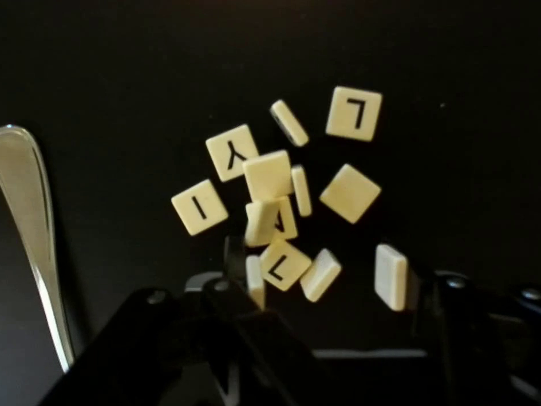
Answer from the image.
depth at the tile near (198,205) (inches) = 7
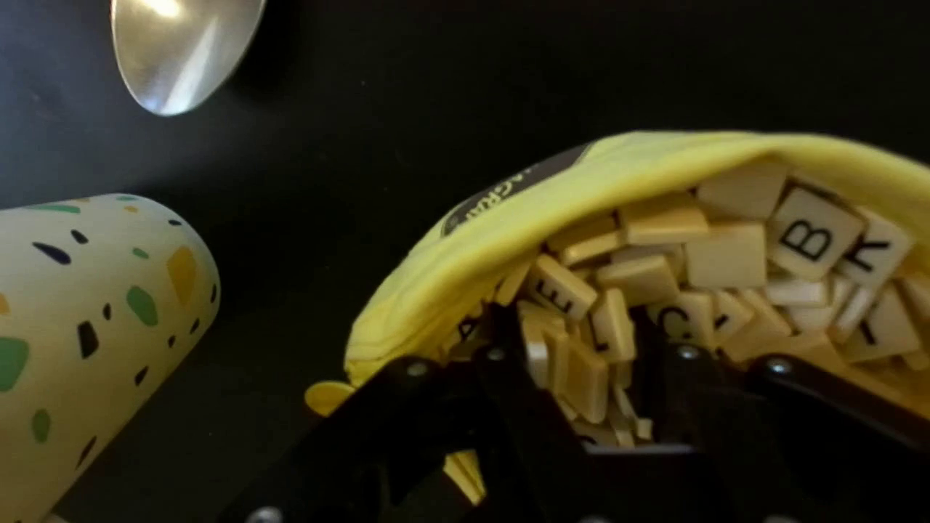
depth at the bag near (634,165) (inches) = 5
